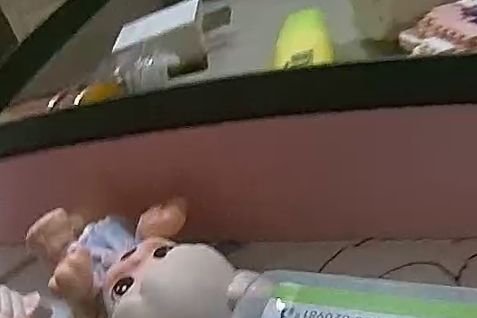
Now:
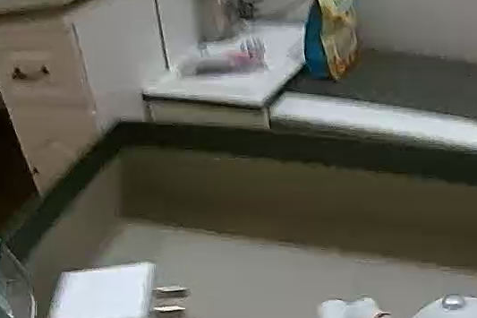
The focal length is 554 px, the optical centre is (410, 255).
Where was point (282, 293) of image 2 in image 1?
[311, 4]
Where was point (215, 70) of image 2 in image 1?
out of view
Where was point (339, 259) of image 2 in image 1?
out of view
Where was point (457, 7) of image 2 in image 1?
out of view
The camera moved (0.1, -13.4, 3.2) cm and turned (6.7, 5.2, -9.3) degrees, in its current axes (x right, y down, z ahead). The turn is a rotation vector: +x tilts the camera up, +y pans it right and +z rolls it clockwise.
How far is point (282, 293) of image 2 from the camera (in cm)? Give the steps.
Same point in image 1: (311, 4)
Lens distortion: too large to triangulate
Depth ≈ 26.1 cm
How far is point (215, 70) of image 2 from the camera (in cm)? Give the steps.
Same point in image 1: out of view, so can't triangulate
Depth ≈ 107.0 cm
